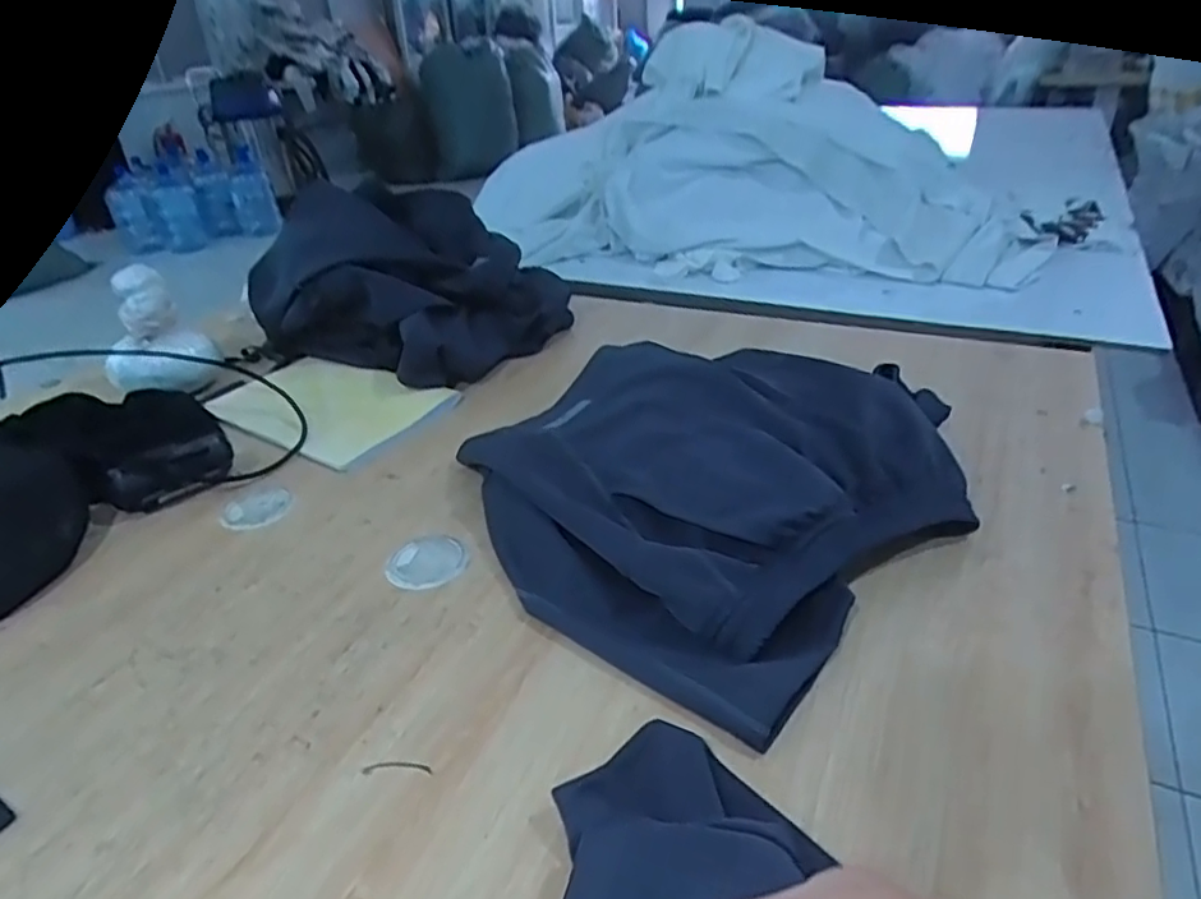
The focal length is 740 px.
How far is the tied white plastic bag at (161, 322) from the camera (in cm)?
87.3
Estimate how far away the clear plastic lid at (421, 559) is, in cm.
61.5
